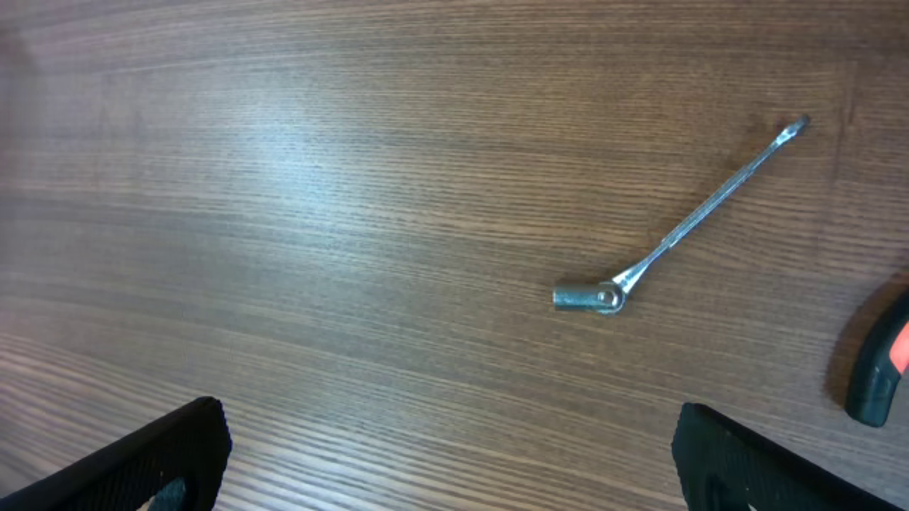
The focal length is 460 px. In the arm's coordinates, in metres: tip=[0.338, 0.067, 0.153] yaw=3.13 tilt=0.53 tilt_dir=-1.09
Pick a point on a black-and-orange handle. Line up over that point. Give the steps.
Black-and-orange handle: at (881, 372)
Spot straight below the gripper: (530, 327)
Offset right in the image: about 0.151 m
Offset up in the image: about -0.011 m
Image right, in the arm's axes = (cos(yaw), sin(yaw)) = (cos(3.13), sin(3.13)) = (-1.000, 0.012)
Image up, in the arm's axes = (-sin(yaw), cos(yaw)) = (-0.012, -1.000)
Move = offset right * image right + offset up * image up = 0.151 * (-1.000, 0.012) + (-0.011) * (-0.012, -1.000) = (-0.151, 0.013) m
New position = tip + move = (0.338, 0.067) + (-0.151, 0.013) = (0.187, 0.080) m
Distance to move = sqrt((-0.151)^2 + 0.013^2) = 0.152 m
Already lined up (within 0.02 m)? 0.152 >= 0.02, so no
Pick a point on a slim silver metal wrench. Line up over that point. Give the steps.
Slim silver metal wrench: at (696, 219)
Spot straight below the gripper: (530, 327)
Offset right in the image: about 0.082 m
Offset up in the image: about 0.057 m
Image right, in the arm's axes = (cos(yaw), sin(yaw)) = (cos(3.13), sin(3.13)) = (-1.000, 0.012)
Image up, in the arm's axes = (-sin(yaw), cos(yaw)) = (-0.012, -1.000)
Move = offset right * image right + offset up * image up = 0.082 * (-1.000, 0.012) + 0.057 * (-0.012, -1.000) = (-0.083, -0.056) m
New position = tip + move = (0.338, 0.067) + (-0.083, -0.056) = (0.255, 0.011) m
Distance to move = sqrt((-0.083)^2 + (-0.056)^2) = 0.100 m
Already lined up (within 0.02 m)? 0.100 >= 0.02, so no
